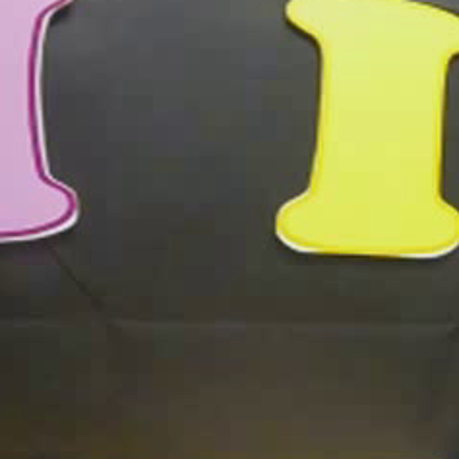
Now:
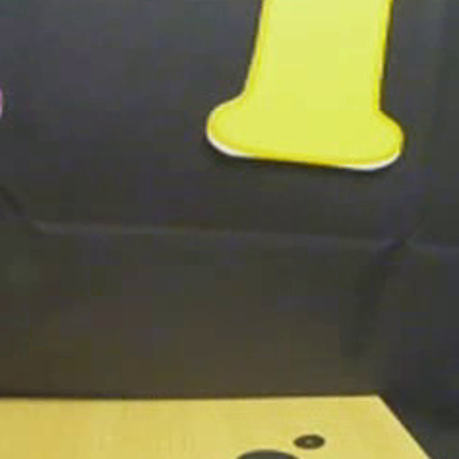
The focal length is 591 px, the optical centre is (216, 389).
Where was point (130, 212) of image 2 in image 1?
[208, 305]
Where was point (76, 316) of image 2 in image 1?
[160, 400]
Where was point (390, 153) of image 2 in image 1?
[452, 241]
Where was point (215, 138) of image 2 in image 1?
[286, 236]
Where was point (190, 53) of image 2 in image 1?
[254, 146]
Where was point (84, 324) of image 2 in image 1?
[167, 408]
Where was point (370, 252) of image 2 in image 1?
[435, 333]
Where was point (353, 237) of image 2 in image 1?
[419, 320]
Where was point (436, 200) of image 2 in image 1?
out of view
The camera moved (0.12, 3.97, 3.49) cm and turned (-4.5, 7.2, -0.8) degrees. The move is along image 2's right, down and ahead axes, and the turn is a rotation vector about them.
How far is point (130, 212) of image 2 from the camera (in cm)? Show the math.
Match in image 1: (208, 305)
Lens distortion: too large to triangulate
Estimated depth: about 43.2 cm
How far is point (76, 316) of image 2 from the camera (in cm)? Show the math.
Match in image 1: (160, 400)
Lens distortion: too large to triangulate
Estimated depth: about 48.8 cm
